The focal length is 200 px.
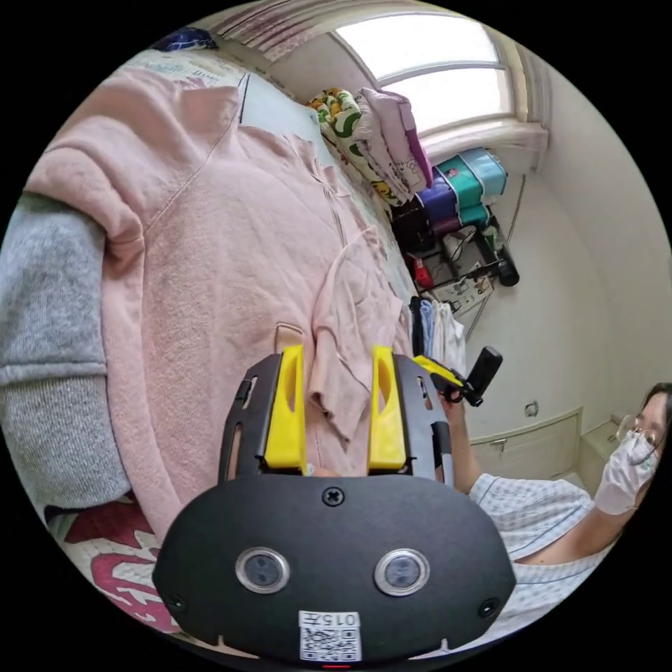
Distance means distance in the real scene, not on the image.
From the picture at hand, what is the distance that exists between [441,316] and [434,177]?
2405 millimetres

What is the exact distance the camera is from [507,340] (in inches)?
101.82

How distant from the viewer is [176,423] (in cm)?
13.0

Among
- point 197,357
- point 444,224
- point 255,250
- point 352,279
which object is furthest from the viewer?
point 444,224

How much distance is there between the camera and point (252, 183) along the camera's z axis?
10.05 inches

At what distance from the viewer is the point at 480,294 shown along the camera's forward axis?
2.705 meters

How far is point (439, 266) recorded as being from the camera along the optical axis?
9.847 feet

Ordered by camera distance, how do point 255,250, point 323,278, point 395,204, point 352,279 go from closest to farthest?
point 255,250 < point 323,278 < point 352,279 < point 395,204

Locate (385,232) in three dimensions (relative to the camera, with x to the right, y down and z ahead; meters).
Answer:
(0.386, -0.896, 1.431)

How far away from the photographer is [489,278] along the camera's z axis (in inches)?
99.38

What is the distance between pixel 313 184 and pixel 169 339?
57.6cm

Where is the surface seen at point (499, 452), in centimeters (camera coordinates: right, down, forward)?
(295.5, 199.2, 254.2)

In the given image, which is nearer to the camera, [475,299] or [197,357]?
[197,357]

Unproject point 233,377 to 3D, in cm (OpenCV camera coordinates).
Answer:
(-11.0, 3.6, 19.0)

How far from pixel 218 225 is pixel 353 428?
37.2 cm

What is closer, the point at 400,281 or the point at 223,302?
the point at 223,302

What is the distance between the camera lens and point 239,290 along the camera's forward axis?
21.2 cm

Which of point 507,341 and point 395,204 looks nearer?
point 395,204

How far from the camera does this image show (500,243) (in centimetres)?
214.8

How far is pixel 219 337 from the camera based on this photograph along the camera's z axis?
184 mm

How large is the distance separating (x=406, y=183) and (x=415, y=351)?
66.79 inches

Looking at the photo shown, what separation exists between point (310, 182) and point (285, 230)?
29.7 cm

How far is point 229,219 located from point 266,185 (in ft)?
0.522
